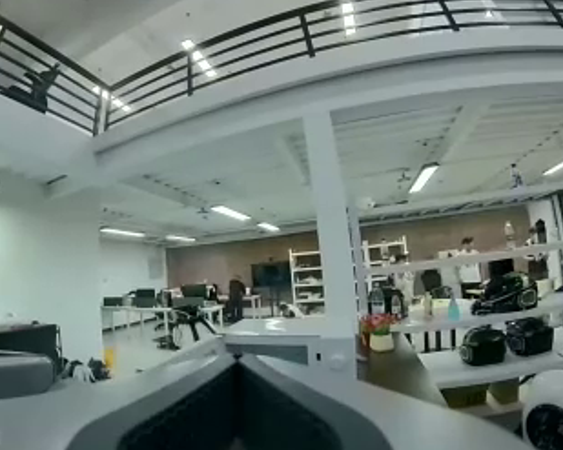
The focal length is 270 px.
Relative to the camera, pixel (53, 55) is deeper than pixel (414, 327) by fifty-five centimetres.
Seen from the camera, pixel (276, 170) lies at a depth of three hundred sixty-three centimetres.
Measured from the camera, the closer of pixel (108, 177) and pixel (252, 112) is pixel (252, 112).
